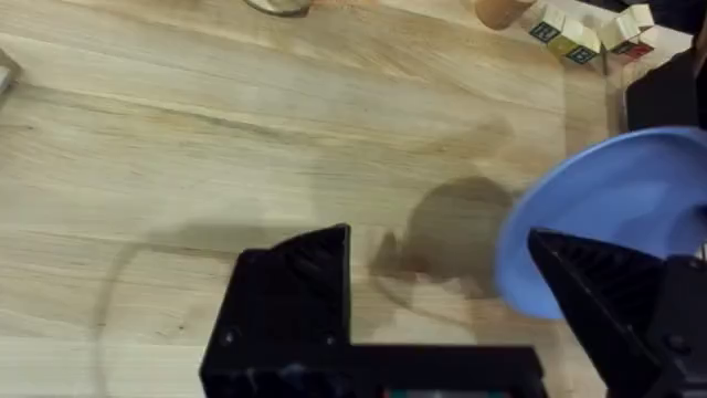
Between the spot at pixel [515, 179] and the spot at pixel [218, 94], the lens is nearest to the spot at pixel [218, 94].
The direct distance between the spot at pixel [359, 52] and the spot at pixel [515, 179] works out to 24.9 cm.
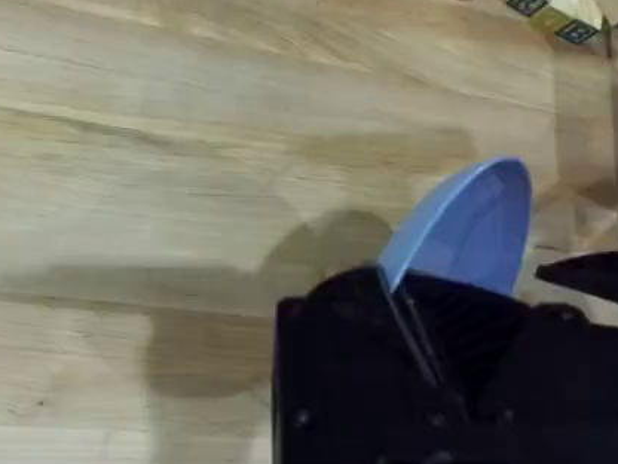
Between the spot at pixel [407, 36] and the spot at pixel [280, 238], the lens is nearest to the spot at pixel [280, 238].
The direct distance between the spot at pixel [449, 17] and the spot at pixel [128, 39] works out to 30.9 cm.
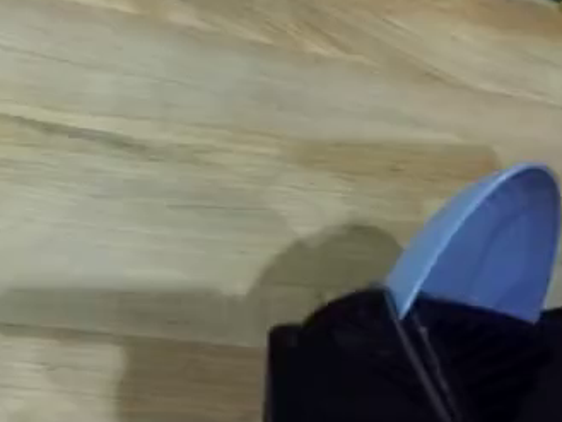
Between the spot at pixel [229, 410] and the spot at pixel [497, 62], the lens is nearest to the spot at pixel [229, 410].
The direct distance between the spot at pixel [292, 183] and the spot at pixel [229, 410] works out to 17.1 cm.
